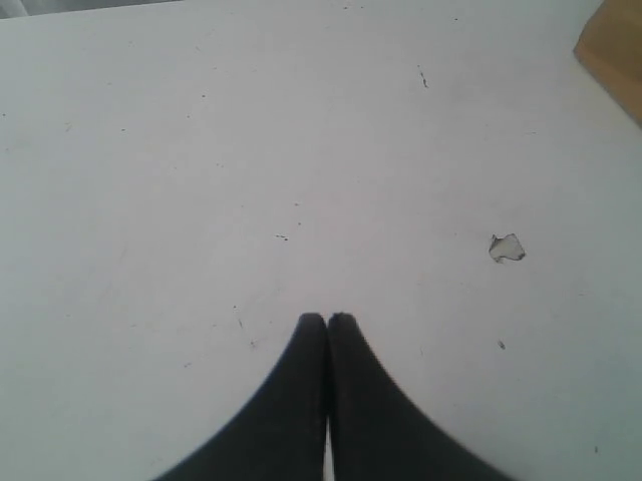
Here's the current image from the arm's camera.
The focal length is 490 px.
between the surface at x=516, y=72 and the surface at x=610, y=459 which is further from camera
the surface at x=516, y=72

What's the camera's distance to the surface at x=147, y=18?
~63.0 cm

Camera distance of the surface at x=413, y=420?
~7.4 cm

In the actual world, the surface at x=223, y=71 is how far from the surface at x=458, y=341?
~36.8 cm

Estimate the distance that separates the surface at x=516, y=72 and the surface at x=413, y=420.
~43.9 cm

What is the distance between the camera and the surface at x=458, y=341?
~26.0 cm

